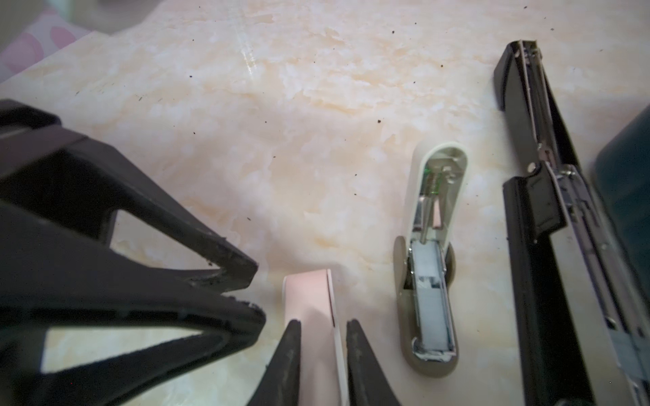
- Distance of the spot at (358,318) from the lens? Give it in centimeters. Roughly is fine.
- Estimated at 13 cm.
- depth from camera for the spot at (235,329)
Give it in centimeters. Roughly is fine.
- It's 8 cm away.
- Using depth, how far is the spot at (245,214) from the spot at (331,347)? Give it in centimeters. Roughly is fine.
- That's roughly 11 cm.
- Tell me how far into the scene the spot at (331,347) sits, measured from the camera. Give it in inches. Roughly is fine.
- Approximately 4 in.
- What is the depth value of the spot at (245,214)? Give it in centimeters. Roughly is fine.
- Maybe 17 cm.
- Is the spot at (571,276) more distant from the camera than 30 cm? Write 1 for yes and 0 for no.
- 0
